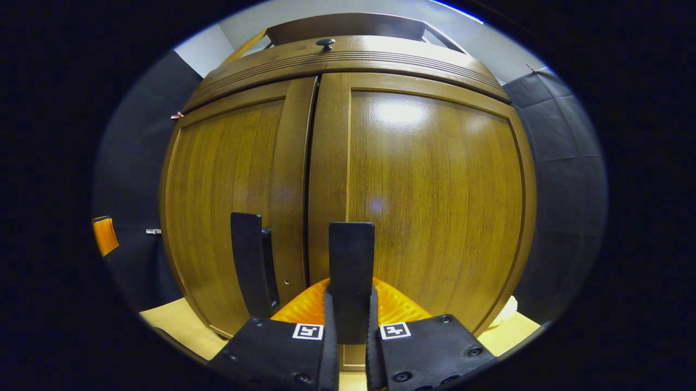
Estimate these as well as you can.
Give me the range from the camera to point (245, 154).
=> Measured from the camera, point (245, 154) is 16.0 cm away.
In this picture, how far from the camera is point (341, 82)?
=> The camera depth at point (341, 82) is 15.1 cm.
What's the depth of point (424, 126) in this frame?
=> Point (424, 126) has a depth from the camera of 14.7 cm.
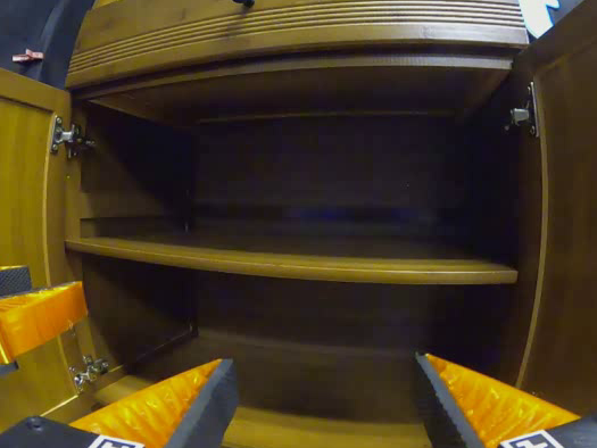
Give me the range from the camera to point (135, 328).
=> Measured from the camera, point (135, 328) is 45.1 cm away.
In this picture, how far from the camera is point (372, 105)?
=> The camera depth at point (372, 105) is 36.7 cm.
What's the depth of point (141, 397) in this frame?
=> Point (141, 397) has a depth from the camera of 10.7 cm.
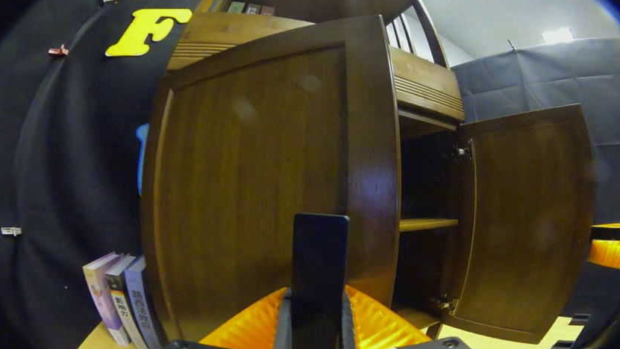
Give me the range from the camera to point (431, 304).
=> Measured from the camera, point (431, 304) is 42.6 cm away.
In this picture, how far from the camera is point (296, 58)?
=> The camera depth at point (296, 58) is 18.5 cm.
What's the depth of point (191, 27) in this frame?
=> Point (191, 27) has a depth from the camera of 28.0 cm.
